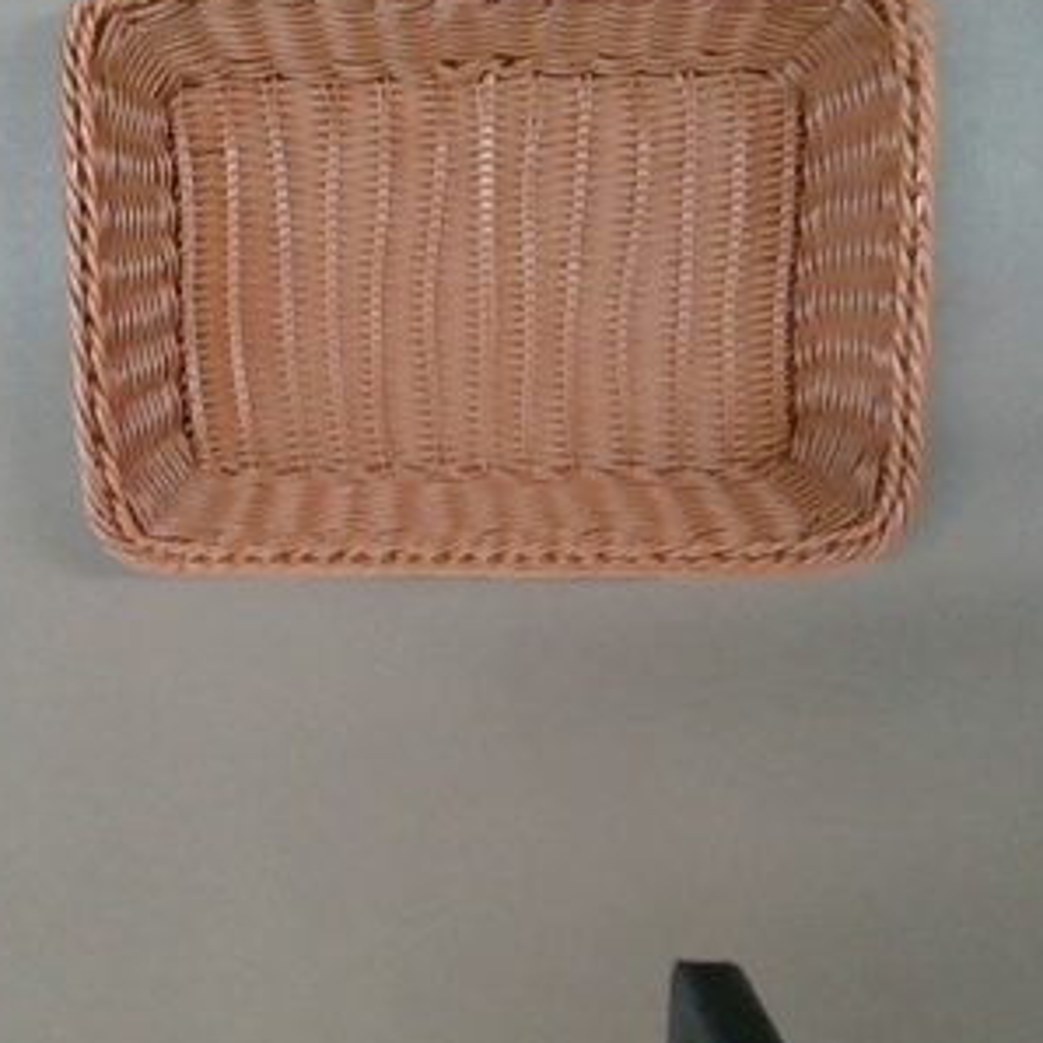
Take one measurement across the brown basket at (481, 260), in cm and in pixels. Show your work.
Real size ≈ 34.4 cm
Edges: (73, 269), (930, 260)
Apparent size = √((930 − 73)² + (269 − 260)²) = 857 px
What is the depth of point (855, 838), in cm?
64.9
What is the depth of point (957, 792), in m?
0.64
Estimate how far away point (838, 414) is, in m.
0.58
